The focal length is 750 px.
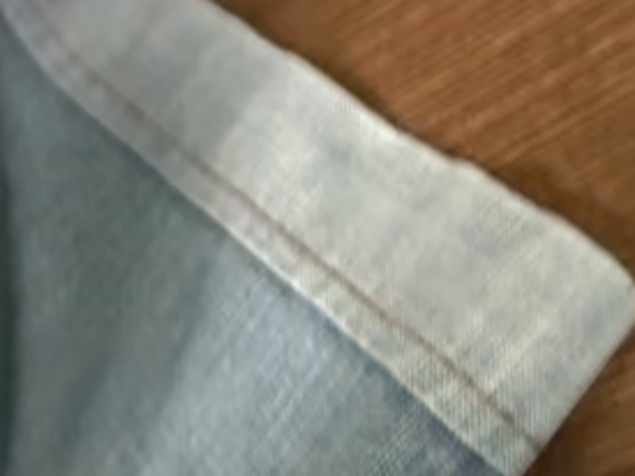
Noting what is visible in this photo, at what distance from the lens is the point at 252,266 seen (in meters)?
0.137

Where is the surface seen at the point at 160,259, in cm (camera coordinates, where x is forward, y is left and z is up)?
(14.7, 2.8, -0.4)

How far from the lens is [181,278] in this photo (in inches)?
5.65

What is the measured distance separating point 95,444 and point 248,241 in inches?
1.78

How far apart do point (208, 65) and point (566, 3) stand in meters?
0.069

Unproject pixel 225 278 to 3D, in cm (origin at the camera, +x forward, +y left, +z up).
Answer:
(13.9, 1.6, -0.7)

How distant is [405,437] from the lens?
0.376 ft

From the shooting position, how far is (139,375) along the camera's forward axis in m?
0.141

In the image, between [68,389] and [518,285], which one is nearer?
[518,285]

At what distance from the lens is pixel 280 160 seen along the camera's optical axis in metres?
0.141

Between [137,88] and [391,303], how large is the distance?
7.3 centimetres

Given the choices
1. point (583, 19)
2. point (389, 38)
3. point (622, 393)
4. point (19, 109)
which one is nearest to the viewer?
point (622, 393)

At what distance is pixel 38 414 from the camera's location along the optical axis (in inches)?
5.80

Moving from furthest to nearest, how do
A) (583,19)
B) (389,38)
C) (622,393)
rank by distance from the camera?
(389,38), (583,19), (622,393)

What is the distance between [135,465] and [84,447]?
1.2 cm

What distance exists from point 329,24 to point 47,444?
96 mm

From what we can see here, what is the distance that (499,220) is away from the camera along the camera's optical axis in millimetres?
120

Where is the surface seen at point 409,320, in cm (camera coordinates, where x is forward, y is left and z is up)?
(11.9, -1.5, -1.3)

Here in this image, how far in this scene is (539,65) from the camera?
0.420 feet

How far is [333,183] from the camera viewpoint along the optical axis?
0.442 feet

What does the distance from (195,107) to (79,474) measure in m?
0.071

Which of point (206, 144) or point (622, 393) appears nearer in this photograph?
point (622, 393)
